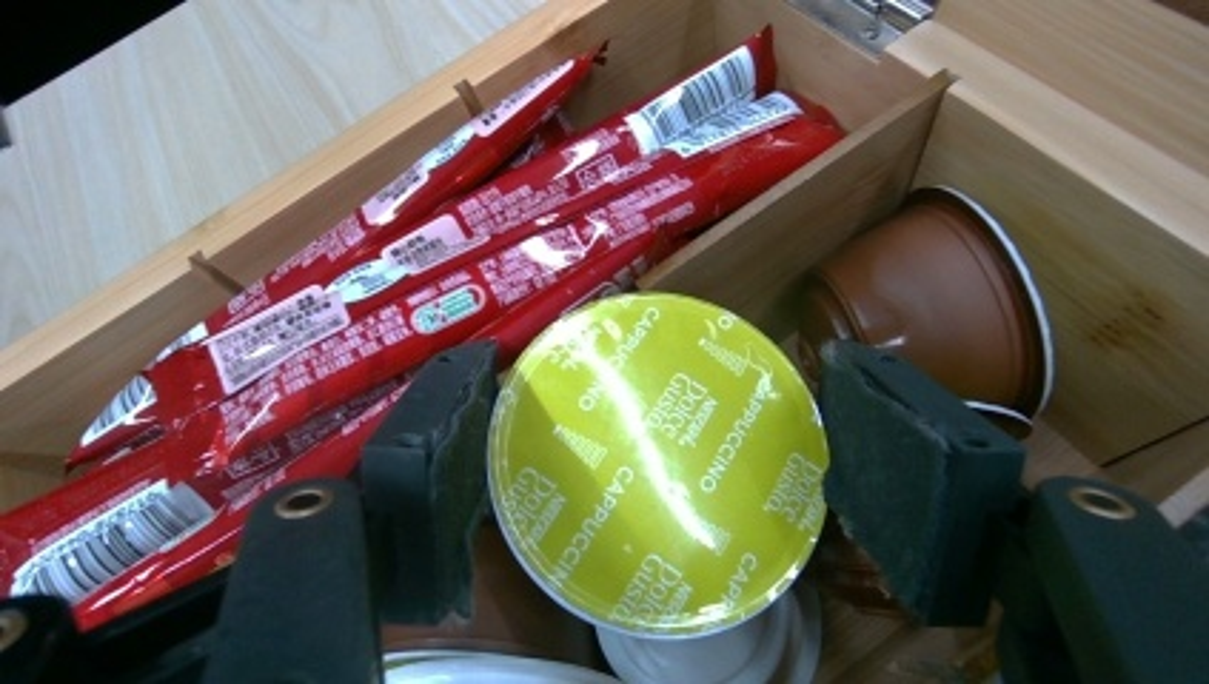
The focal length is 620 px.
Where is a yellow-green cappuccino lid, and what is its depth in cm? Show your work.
Pixel: (657, 468)
Opposite edges: (658, 294), (658, 634)
Size in the image = 634 - 294 = 340 px
Actual size: about 4.5 cm
Depth = focal length * actual size / size in the image = 620 * 4.5 / 340 = 8.2 cm
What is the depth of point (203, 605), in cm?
6.2
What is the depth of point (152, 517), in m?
0.11
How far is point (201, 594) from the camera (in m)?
0.06
